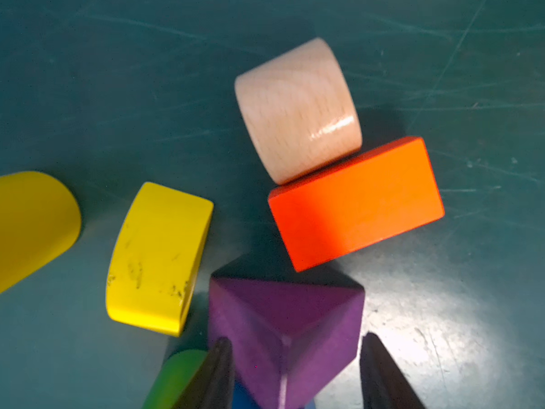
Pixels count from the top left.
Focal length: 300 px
The displacement taking the purple brick at (290, 326) to the yellow-green oblong block at (162, 234), expressed in the camera's left/right, up/down and forward/back, is 4 cm left, 2 cm up and 1 cm forward.
Left/right direction to push the purple brick at (290, 326) to the red-orange block at (372, 198): right.
Along the image's vertical axis, the purple brick at (290, 326) is displaced from the red-orange block at (372, 198) in this direction: down.
